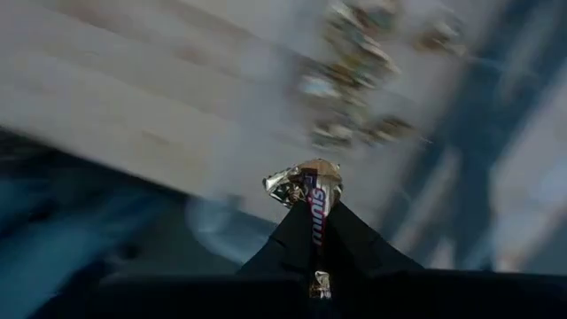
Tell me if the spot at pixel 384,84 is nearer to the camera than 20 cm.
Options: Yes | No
No
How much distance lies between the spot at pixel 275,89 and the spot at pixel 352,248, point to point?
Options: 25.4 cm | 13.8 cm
25.4 cm
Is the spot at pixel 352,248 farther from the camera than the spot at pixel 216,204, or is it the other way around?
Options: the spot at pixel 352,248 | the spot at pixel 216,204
the spot at pixel 216,204
